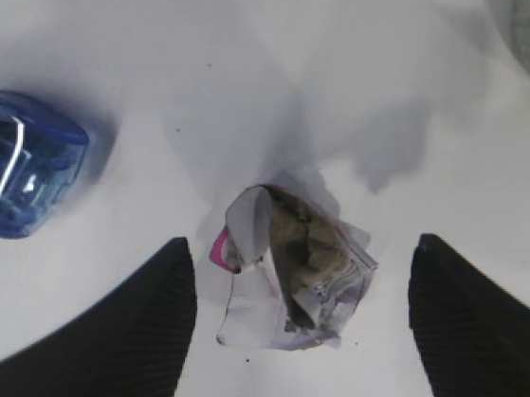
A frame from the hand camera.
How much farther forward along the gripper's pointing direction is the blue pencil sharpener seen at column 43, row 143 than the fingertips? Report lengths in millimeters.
Still 20 millimeters.

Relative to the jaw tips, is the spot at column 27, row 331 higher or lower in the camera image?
In the camera image, the spot at column 27, row 331 appears lower than the jaw tips.

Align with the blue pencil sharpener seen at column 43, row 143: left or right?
Left, no doubt.

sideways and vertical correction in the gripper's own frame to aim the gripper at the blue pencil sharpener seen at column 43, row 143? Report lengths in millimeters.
It's 70 millimeters to the left and 22 millimeters up.

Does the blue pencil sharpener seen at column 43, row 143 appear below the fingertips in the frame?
No.

